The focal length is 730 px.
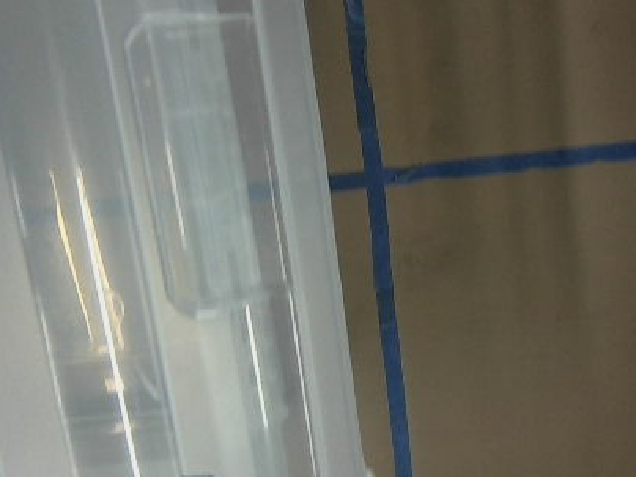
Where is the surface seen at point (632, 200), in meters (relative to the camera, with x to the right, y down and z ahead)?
(0.172, -0.021, 0.386)

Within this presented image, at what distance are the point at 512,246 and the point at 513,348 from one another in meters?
0.061

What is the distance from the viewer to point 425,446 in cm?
43.0

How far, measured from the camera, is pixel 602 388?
0.413 meters

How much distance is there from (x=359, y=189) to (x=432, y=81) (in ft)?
0.231

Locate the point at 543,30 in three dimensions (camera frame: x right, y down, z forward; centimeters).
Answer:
(11.8, -10.9, 37.0)

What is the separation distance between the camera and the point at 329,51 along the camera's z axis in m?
0.383

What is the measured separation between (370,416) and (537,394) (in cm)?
9.8

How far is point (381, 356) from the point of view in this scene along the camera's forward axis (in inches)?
16.53

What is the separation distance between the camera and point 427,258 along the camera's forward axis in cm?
40.4

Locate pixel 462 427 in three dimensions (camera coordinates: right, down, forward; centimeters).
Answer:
(8.5, 11.1, 42.6)

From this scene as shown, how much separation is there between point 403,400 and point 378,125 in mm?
161

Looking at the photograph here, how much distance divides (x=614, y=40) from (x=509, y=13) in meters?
0.058

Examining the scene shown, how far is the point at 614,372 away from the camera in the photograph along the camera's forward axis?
16.13 inches

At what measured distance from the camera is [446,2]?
14.63 inches

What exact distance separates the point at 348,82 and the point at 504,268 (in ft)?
0.440

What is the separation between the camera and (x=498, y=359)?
1.359 feet

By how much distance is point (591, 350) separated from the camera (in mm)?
408
